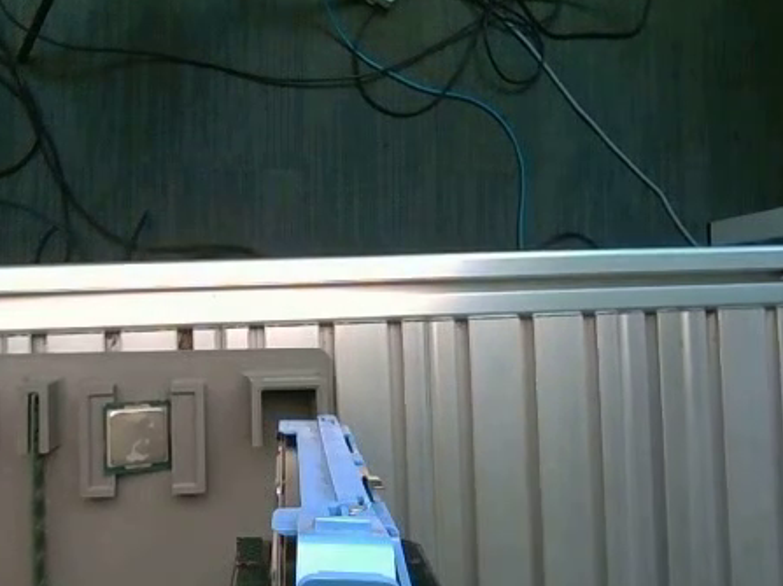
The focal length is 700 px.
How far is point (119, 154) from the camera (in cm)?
122.4
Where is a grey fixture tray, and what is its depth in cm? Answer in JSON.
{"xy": [83, 572], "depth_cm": 36.6}
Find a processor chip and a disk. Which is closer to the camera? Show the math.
Processor chip: at (139, 436), depth ≈ 36.6 cm
Disk: at (321, 476), depth ≈ 17.7 cm
Compare the depths: 17.7 < 36.6
Answer: disk
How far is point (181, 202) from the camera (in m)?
1.233
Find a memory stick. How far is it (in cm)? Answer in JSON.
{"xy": [39, 520], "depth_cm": 36.1}
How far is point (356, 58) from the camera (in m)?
1.286
